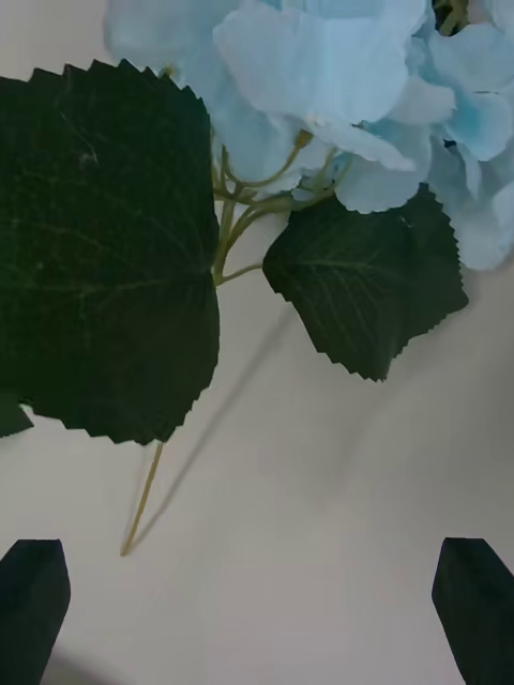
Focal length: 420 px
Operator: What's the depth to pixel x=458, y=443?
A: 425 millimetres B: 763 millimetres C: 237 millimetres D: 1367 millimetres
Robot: C
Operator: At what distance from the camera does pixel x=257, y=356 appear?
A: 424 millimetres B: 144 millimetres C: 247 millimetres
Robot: C
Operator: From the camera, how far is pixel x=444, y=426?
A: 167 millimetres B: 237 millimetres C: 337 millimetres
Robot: B
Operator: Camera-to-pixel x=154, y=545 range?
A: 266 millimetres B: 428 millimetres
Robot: A
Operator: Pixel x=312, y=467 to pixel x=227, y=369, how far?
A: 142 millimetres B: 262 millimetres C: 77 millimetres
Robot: C
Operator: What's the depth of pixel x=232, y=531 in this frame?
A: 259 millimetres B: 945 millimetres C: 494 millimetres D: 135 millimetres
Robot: A
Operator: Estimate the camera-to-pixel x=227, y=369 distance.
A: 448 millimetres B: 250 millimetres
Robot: B
